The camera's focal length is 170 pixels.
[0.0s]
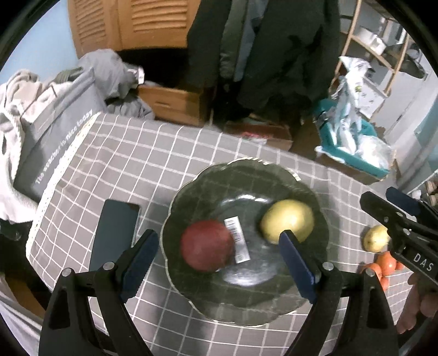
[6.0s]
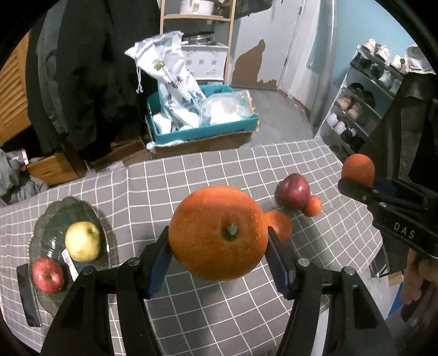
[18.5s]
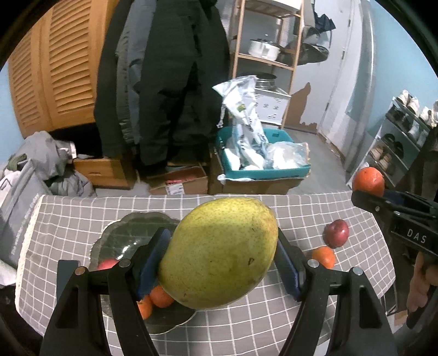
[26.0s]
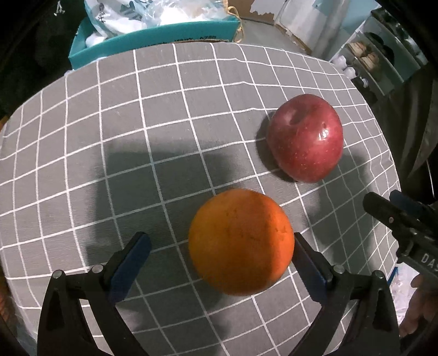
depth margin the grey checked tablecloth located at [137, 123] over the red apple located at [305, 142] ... 2.5 cm
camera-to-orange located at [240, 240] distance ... 7.3 cm
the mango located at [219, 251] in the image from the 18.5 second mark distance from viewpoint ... 6.9 cm
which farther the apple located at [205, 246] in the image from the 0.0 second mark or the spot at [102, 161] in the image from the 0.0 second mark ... The spot at [102, 161] in the image from the 0.0 second mark
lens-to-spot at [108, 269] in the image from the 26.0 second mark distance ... 6.2 cm
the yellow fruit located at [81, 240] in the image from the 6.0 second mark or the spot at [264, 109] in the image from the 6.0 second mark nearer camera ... The yellow fruit located at [81, 240] in the image from the 6.0 second mark
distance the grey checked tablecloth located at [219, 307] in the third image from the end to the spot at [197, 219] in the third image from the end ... 21.0 cm
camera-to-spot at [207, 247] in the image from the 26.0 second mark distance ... 7.5 cm
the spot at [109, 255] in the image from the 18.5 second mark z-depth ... 27.7 cm
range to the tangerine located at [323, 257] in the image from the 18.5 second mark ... 29.1 cm
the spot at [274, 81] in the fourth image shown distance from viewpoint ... 16.7 cm
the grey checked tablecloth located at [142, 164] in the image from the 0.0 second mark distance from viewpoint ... 29.2 cm
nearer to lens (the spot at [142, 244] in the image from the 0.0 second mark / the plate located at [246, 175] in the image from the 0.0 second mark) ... The spot at [142, 244] in the image from the 0.0 second mark
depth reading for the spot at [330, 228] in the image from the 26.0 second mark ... 14.5 cm
